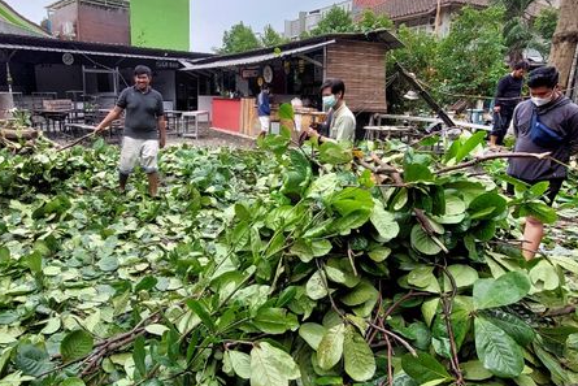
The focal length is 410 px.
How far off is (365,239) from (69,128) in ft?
43.6

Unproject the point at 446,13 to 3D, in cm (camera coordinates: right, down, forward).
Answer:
(995, -1183, 2886)

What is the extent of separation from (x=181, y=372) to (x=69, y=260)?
1998 mm

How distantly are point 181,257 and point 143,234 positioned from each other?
1.09 meters

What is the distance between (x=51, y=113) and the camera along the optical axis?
11777mm

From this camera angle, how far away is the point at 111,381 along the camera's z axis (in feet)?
6.29

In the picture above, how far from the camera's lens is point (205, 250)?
3237mm

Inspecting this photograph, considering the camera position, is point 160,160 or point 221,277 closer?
point 221,277

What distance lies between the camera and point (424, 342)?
5.20ft

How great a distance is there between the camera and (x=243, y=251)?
207 cm

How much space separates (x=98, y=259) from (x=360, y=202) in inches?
99.5

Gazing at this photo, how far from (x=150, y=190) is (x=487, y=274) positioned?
422cm

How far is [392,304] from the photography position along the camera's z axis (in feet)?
5.47

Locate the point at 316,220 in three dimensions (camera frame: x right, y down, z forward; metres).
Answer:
(0.10, 0.11, 1.78)

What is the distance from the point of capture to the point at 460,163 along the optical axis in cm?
193

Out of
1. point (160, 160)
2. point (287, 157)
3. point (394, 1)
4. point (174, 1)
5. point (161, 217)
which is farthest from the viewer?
point (394, 1)

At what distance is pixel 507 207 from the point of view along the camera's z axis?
187 cm

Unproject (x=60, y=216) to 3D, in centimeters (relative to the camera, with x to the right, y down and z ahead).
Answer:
(-246, 25, 406)

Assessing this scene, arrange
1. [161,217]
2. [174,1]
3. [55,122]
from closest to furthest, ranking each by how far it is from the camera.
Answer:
[161,217] < [55,122] < [174,1]

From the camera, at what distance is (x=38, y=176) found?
4.64 m

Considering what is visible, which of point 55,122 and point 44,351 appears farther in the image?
point 55,122

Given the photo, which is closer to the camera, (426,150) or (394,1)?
(426,150)

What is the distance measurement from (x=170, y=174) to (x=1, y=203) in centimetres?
231
